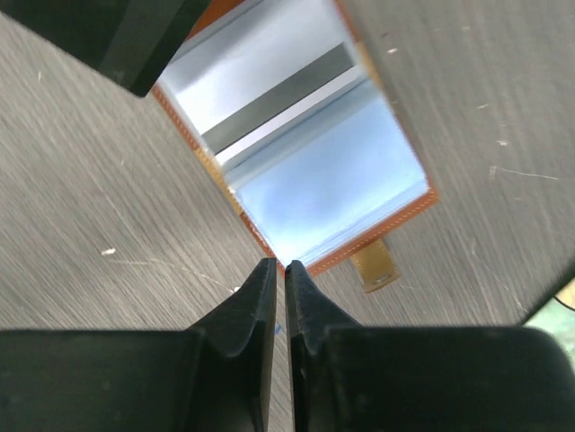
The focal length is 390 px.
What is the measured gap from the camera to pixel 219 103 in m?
0.197

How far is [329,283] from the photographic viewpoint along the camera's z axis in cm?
24.6

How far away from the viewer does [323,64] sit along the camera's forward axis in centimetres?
19.5

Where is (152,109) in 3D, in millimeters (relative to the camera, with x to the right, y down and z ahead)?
(-71, -56, 205)

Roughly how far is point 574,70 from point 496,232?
0.101m

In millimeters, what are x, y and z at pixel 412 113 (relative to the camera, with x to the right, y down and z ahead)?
(70, -57, 219)

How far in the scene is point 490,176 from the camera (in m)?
0.235

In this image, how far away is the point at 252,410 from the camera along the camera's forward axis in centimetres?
8.6

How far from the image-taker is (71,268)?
22.6cm

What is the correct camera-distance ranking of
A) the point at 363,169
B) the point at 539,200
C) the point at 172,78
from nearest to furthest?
the point at 172,78
the point at 363,169
the point at 539,200

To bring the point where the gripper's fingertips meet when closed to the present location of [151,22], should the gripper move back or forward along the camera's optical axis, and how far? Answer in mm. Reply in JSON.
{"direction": "back", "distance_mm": 23}

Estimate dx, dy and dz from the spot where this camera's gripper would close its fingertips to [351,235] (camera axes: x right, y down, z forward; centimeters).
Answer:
(4.0, -0.9, 7.3)

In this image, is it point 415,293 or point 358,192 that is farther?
point 415,293

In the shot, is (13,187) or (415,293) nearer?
(13,187)

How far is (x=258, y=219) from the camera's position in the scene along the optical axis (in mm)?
213

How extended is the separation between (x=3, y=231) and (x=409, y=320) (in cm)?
25.4

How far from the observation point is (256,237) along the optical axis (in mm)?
231

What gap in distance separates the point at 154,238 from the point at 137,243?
11 mm

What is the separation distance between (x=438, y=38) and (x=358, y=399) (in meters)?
0.218

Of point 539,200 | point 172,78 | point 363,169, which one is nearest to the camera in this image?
point 172,78

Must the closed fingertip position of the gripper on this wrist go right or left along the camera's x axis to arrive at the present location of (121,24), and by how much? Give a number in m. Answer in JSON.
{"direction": "left", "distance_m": 0.051}

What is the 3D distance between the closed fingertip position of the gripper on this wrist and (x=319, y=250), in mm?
76

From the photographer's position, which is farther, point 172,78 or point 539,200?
point 539,200

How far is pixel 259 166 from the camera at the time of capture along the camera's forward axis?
0.207m

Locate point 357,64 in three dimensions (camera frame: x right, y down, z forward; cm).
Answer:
(3.5, -7.7, 19.8)

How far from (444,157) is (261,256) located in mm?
123

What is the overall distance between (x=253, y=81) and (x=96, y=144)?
3.58 inches
